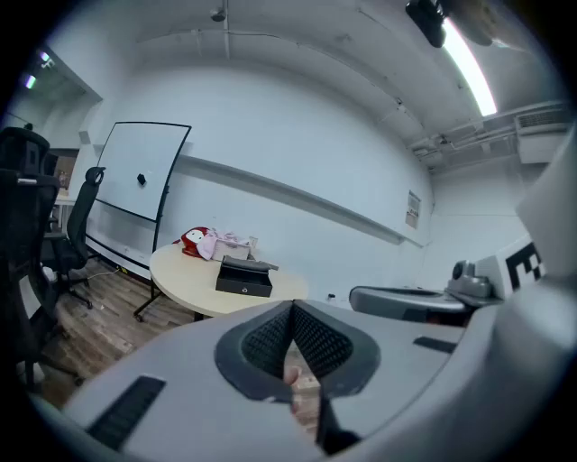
Question: Say whether the point at x=325, y=247 is located less than 2.9 ft from the camera that shot this.
Answer: no

Question: Say whether the point at x=284, y=254 is located less than 3 ft from the camera that shot this.
Answer: no

Question: Say whether the point at x=234, y=292 is located less than 3 ft from the camera that shot this.
Answer: yes

Question: Say whether the point at x=292, y=202 is located less than 9 ft from the camera that shot this.
Answer: yes

